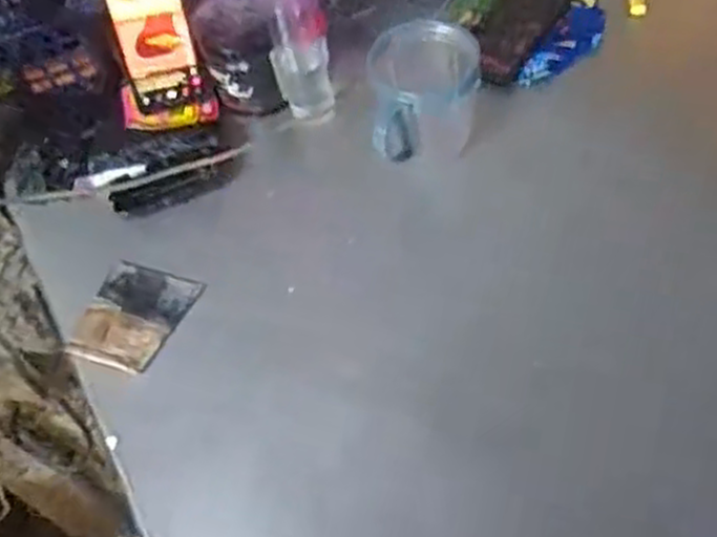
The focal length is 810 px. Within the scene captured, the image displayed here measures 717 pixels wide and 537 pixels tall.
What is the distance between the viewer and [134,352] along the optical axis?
76.4 cm

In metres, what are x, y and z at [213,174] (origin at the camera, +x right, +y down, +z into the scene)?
(-0.151, -0.099, 0.866)

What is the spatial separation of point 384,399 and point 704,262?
17.64 inches

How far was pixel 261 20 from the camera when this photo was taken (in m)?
0.83

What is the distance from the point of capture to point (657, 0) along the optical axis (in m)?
0.97

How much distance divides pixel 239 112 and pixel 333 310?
0.27 m

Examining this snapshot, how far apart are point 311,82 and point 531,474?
46.5 cm

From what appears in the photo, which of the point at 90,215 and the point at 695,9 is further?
the point at 695,9

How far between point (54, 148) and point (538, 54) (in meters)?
0.54

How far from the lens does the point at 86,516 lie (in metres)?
1.32

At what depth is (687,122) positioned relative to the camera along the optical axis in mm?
934

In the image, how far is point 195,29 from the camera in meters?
0.87

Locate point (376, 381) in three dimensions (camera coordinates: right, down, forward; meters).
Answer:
(0.016, 0.099, 0.726)

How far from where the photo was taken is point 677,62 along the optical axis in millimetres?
942

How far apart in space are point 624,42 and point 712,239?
10.57 inches

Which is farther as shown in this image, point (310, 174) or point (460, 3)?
point (460, 3)

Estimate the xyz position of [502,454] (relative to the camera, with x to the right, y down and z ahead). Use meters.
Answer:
(0.117, 0.151, 0.662)

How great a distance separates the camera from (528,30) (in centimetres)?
92.9

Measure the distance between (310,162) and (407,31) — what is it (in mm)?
184

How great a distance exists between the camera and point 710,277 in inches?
35.96

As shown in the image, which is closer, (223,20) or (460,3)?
(223,20)
